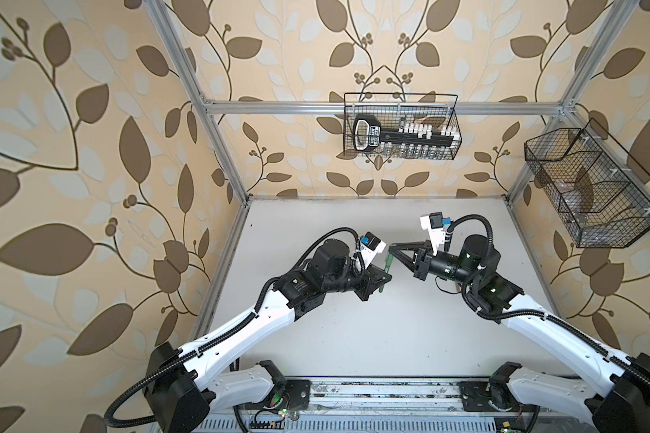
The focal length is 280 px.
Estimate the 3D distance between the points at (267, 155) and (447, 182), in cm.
74.5
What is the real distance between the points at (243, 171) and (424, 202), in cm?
77.2
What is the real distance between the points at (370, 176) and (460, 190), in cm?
40.0
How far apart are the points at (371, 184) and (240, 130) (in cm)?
54.6
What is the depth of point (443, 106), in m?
0.909
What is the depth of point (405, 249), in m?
0.643
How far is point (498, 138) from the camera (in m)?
1.041
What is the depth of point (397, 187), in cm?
122.6
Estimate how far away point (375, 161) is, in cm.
111.8
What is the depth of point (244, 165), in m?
1.149
